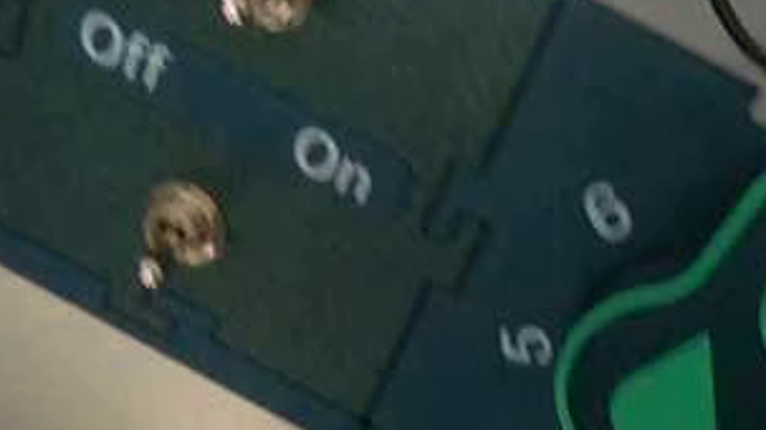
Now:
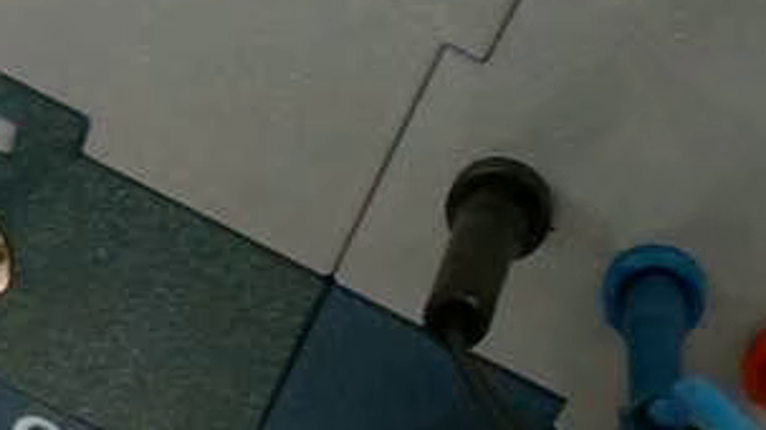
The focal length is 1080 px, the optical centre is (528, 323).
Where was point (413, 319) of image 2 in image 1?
[633, 15]
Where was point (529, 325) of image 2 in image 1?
[732, 18]
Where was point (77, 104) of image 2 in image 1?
out of view
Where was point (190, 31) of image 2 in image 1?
out of view
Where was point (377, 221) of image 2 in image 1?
out of view
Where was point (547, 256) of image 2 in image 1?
out of view
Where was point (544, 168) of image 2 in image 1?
out of view
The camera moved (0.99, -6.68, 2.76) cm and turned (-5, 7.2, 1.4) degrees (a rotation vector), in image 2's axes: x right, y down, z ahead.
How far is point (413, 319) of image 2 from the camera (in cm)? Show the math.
In image 1: (633, 15)
Lens distortion: small
Corrected for the turn = (633, 15) rotated by (5, -7.2, -1.4) degrees = (489, -89)
Disparity in y = -89 − 319 = -408 px
Pixels from centre = -89 − 323 = -412 px
Depth = (focal length × move down − pixels from centre × move ahead) ÷ disparity = (1080 × (-6.68) − (-412) × 2.76) ÷ (-408) = (-7214.4 − (-1137.12)) ÷ (-408) = -6077.28 ÷ (-408) = 14.9 cm
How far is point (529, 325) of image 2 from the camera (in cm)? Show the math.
In image 1: (732, 18)
Lens distortion: small
Corrected for the turn = (732, 18) rotated by (5, -7.2, -1.4) degrees = (589, -84)
Disparity in y = -84 − 325 = -409 px
Pixels from centre = -84 − 323 = -407 px
Depth = (focal length × move down − pixels from centre × move ahead) ÷ disparity = (1080 × (-6.68) − (-407) × 2.76) ÷ (-409) = (-7214.4 − (-1123.32)) ÷ (-409) = -6091.08 ÷ (-409) = 14.9 cm
